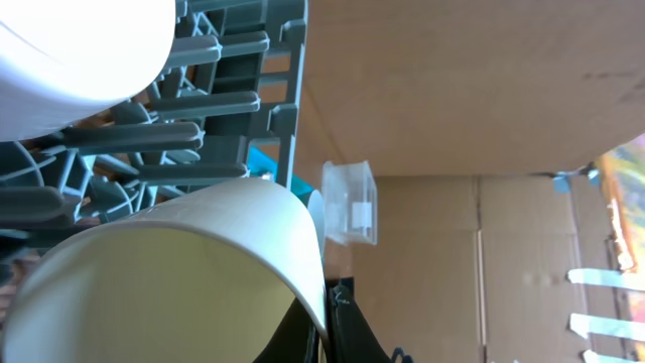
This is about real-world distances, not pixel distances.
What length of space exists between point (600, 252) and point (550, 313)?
0.839ft

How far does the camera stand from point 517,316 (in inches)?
42.11

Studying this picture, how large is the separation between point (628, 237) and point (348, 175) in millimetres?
977

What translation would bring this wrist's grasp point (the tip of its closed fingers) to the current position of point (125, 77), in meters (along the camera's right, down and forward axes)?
(-0.069, -0.071, 0.020)

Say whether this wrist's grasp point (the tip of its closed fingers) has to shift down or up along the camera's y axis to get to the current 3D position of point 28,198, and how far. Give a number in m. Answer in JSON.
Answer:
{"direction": "up", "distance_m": 0.029}

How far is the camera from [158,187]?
23.7 cm

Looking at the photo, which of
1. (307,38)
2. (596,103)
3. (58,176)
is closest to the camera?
(58,176)

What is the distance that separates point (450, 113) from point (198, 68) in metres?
0.60

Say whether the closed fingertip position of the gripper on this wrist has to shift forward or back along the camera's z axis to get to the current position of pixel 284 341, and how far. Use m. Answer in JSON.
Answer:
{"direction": "back", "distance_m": 0.034}

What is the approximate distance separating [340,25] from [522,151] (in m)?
0.71

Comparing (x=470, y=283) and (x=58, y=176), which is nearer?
(x=58, y=176)

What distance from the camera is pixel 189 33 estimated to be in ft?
0.91

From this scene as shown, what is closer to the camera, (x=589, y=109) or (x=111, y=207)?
(x=111, y=207)

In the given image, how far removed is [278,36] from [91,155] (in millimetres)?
201

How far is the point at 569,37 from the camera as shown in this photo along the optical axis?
19.36 inches

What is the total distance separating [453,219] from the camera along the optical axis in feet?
3.93

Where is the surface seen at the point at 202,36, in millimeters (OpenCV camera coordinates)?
(-67, -80, 179)

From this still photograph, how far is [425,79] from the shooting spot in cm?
62.7

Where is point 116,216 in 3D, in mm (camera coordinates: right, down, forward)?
(-120, 19, 189)

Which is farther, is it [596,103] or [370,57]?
[596,103]

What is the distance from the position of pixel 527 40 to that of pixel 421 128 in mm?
347

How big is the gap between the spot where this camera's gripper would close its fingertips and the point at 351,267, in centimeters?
111.3

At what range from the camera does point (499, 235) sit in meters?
1.14

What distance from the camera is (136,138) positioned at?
16.2 cm

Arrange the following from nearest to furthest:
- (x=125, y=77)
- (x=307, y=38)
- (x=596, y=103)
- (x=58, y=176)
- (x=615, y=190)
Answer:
(x=125, y=77) < (x=58, y=176) < (x=307, y=38) < (x=596, y=103) < (x=615, y=190)

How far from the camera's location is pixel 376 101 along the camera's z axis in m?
0.72

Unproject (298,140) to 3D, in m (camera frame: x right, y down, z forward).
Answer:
(-0.046, -0.079, 0.616)
